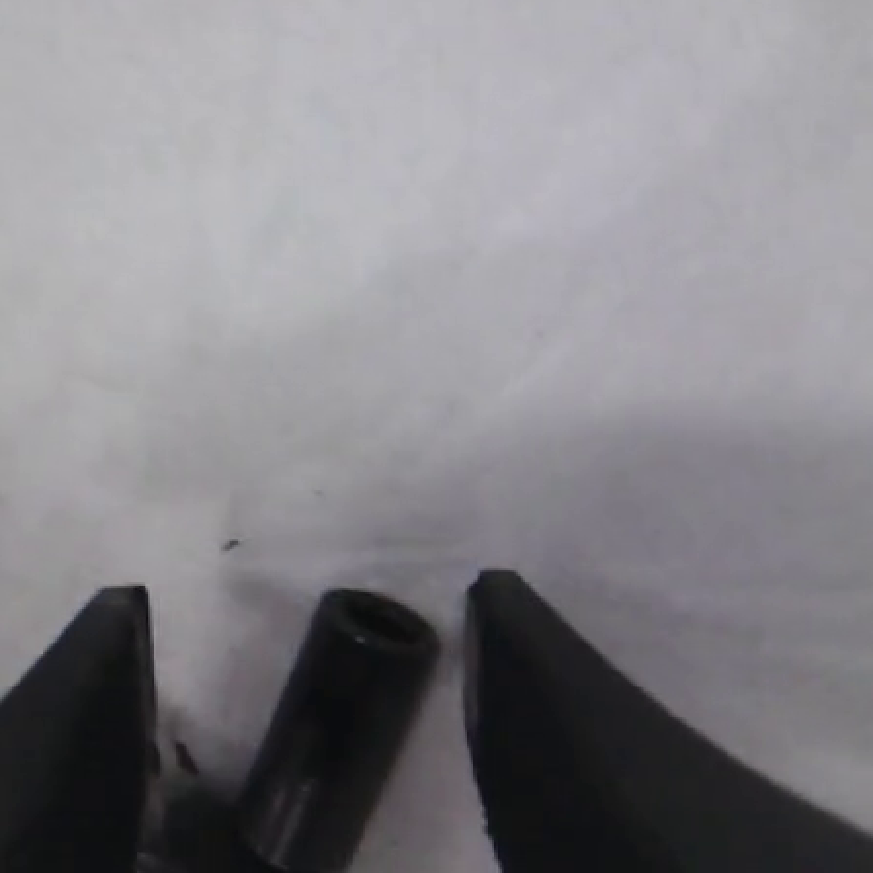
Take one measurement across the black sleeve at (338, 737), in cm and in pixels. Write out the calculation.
Real size: about 1.8 cm
Edges: (275, 711), (394, 760)
Apparent size = sqrt((394 - 275)^2 + (760 - 711)^2) = 129 px
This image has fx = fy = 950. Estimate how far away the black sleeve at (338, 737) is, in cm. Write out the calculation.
Distance = focal length * real size / apparent size = 950 * 1.8 / 129 = 13.3 cm
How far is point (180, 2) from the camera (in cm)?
14.3
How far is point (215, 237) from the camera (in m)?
0.142
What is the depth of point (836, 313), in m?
0.125
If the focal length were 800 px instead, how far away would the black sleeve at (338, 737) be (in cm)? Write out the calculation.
Distance = focal length * real size / apparent size = 800 * 1.8 / 129 = 11.2 cm
